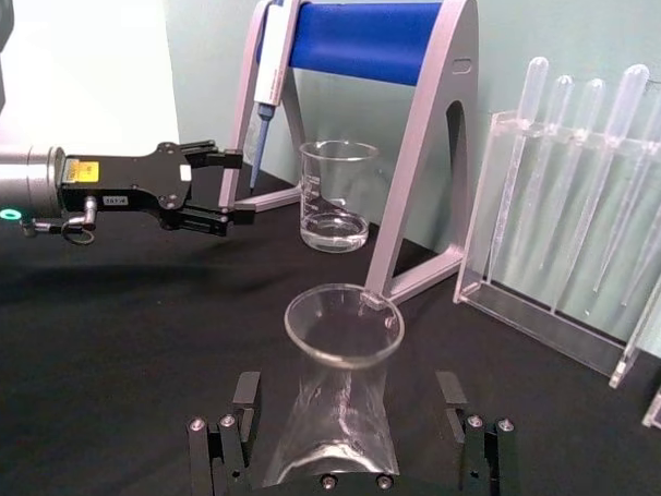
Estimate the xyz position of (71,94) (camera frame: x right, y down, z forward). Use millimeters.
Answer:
(-532, -316, 872)

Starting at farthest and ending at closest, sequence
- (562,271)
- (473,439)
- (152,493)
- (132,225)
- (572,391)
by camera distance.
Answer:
1. (132,225)
2. (562,271)
3. (572,391)
4. (152,493)
5. (473,439)

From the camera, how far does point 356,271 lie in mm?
482

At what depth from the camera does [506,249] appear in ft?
1.494

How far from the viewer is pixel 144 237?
0.527 metres

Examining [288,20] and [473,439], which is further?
[288,20]

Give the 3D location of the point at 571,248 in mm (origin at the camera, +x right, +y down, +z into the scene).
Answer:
(227, 0, 404)

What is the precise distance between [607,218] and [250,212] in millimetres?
309

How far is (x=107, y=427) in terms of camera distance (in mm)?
283

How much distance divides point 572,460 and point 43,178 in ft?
1.364

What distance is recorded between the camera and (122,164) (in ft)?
1.150

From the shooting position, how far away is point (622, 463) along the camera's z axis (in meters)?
0.279

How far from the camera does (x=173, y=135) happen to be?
3.409 ft

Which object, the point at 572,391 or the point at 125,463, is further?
the point at 572,391

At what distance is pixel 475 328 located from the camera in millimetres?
400

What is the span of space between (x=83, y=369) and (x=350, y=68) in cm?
35.5

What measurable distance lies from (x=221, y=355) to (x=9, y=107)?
794mm

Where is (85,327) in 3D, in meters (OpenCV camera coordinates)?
(-0.215, 0.070, 0.373)

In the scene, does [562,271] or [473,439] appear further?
[562,271]

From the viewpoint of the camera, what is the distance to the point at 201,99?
907 mm

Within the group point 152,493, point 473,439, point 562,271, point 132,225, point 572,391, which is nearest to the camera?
point 473,439

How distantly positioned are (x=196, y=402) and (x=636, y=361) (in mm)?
367

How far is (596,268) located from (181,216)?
0.370m
